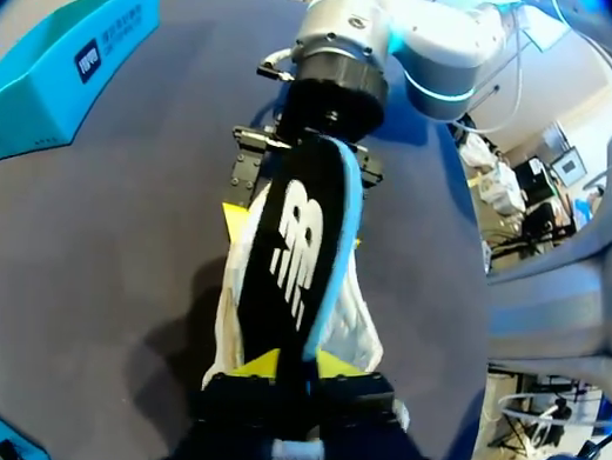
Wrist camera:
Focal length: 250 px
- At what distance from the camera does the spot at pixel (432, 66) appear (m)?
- 0.21 m
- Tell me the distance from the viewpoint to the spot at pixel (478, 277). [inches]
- 13 in
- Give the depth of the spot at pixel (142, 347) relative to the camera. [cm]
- 17 cm
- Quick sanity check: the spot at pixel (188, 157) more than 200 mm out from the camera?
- Yes
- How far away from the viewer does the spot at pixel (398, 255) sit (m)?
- 0.28 m
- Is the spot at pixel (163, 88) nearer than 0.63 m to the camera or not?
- Yes
